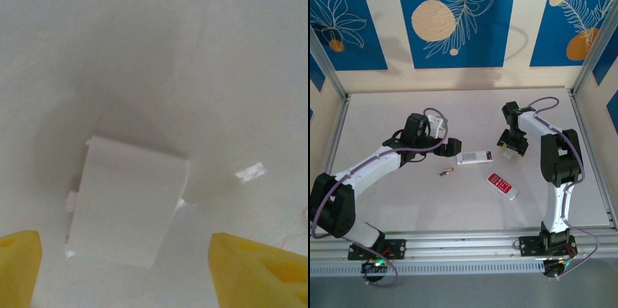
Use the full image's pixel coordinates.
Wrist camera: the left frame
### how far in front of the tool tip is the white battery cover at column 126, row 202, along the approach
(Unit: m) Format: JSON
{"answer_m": 0.017}

